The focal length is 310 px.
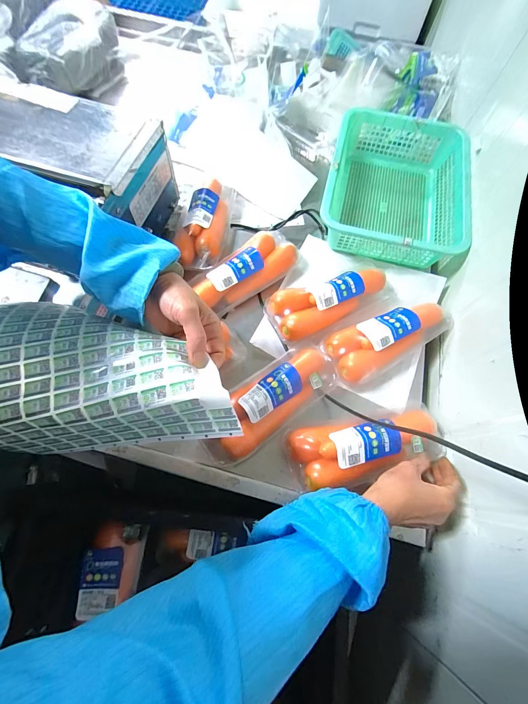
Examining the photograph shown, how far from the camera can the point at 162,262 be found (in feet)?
1.091

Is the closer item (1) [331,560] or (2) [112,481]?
(1) [331,560]

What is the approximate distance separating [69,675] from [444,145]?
3.245 ft

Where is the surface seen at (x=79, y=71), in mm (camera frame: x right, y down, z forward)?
(-444, -675, 746)

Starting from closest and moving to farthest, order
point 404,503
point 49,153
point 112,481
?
point 404,503 < point 49,153 < point 112,481

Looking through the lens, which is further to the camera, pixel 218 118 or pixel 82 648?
pixel 218 118

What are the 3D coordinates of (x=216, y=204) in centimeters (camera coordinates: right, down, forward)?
(-9.6, -29.4, 61.9)

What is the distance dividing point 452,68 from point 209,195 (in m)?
0.822

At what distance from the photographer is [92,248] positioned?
0.317m

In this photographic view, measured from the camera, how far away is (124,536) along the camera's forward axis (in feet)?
1.740

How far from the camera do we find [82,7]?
767 mm

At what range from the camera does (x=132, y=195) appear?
0.493 m

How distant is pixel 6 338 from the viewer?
0.337 metres

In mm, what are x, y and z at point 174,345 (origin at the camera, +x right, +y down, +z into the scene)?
(-100, -8, 349)

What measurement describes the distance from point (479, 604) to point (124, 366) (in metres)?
0.476

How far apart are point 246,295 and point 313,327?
140mm

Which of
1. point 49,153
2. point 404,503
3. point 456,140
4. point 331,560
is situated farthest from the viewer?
point 456,140

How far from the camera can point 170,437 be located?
35.7 cm

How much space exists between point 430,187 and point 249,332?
1.857 feet

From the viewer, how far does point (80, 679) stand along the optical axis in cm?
17.9

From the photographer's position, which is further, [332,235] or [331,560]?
[332,235]

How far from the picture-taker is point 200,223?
23.10 inches

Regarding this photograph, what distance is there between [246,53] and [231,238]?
0.570m
